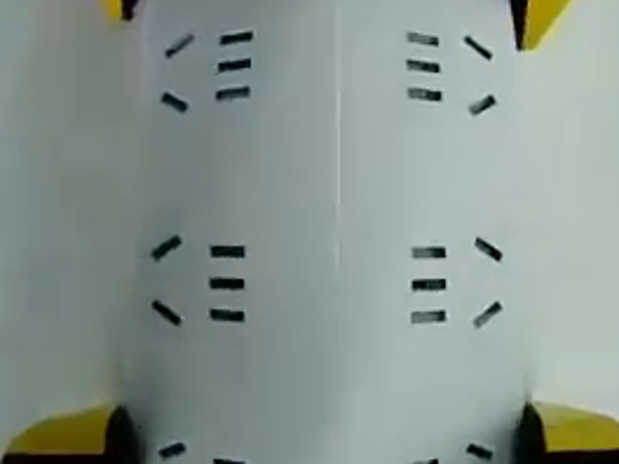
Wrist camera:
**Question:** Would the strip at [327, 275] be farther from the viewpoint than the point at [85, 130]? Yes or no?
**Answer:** no

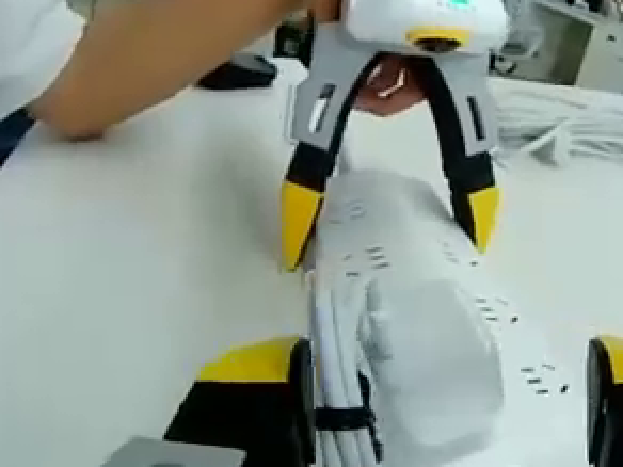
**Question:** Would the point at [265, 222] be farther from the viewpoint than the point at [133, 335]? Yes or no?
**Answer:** yes

